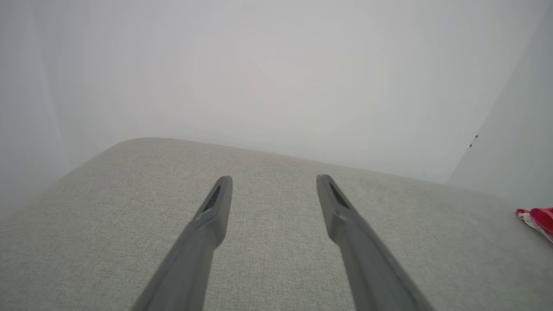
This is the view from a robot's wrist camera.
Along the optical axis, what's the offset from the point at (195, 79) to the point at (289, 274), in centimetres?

-36.9 centimetres

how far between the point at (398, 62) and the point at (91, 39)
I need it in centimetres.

84.0 centimetres

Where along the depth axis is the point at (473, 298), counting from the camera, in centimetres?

23.7 centimetres

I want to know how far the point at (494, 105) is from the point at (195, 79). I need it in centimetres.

93.7 centimetres

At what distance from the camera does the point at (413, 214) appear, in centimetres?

35.9 centimetres

